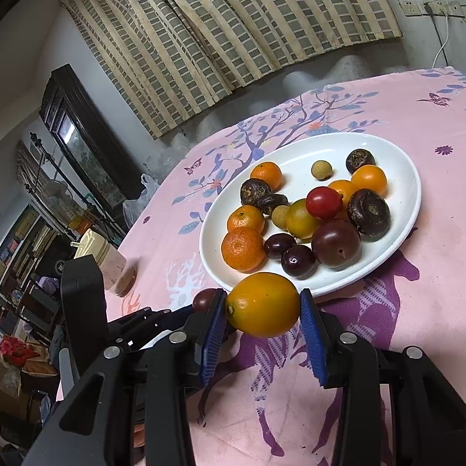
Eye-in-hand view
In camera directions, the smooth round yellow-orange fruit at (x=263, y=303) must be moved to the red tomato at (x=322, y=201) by 48 mm to the right, 61 mm up and 70 mm forward.
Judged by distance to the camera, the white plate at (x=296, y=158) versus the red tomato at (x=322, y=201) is farther.
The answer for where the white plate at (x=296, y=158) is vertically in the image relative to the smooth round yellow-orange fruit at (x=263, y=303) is up.
